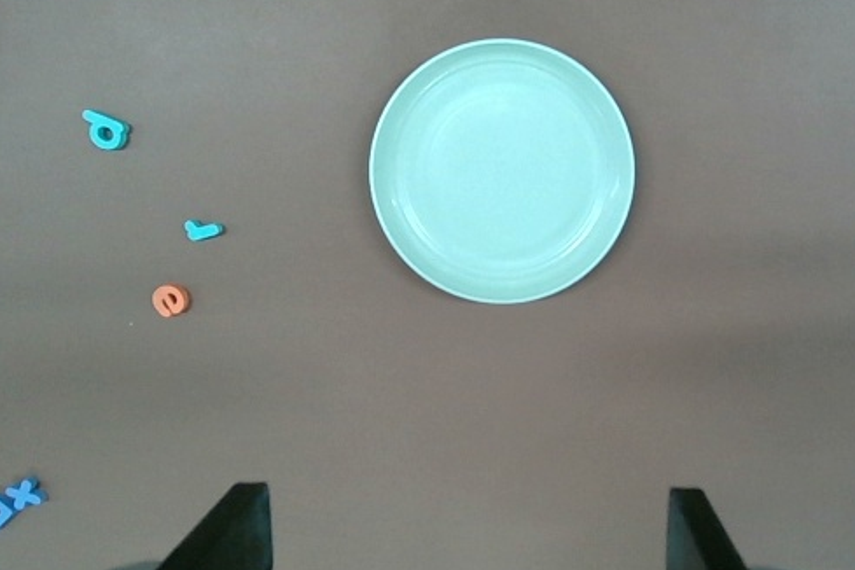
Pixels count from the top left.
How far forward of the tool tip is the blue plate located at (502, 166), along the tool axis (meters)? approximately 0.376 m
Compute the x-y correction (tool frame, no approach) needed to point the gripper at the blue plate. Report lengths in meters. 0.001 m to the right, 0.086 m up
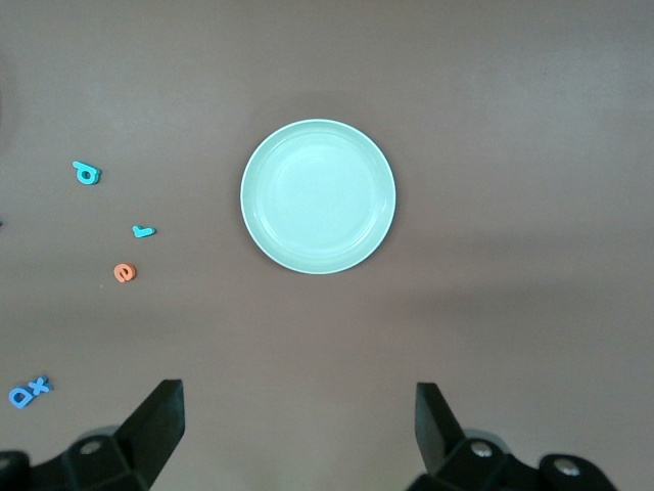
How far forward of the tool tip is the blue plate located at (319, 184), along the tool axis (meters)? approximately 0.375 m
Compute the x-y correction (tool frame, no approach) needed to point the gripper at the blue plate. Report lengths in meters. 0.001 m to the right, 0.100 m up
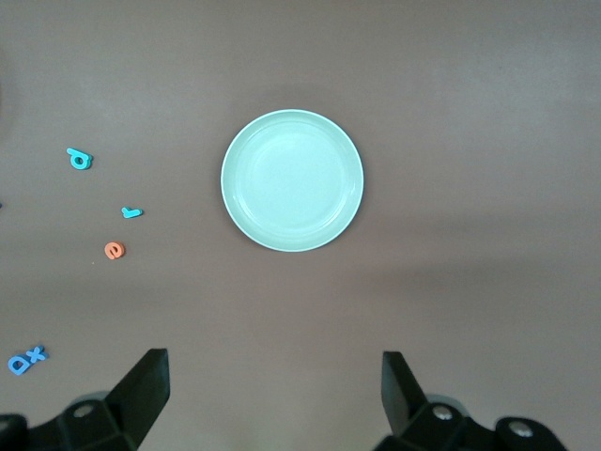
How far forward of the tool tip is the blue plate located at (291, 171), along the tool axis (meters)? approximately 0.375 m
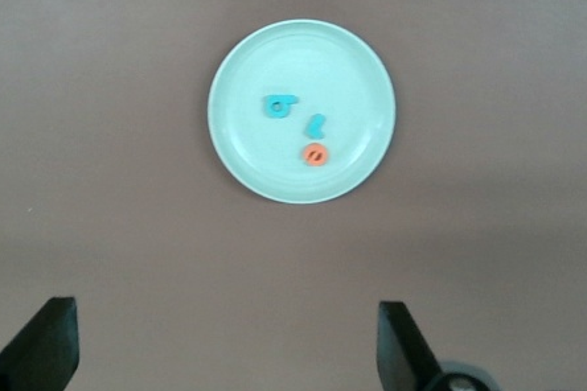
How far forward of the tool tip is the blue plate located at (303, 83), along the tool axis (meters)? approximately 0.410 m
